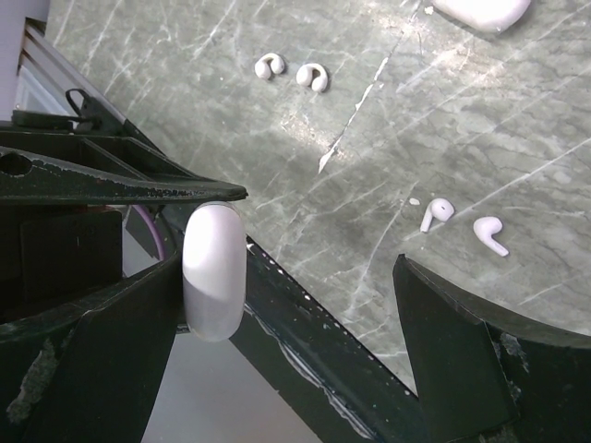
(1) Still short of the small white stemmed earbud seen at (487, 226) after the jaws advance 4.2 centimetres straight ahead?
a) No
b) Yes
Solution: b
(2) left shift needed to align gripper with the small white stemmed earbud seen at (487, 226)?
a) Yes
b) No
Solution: b
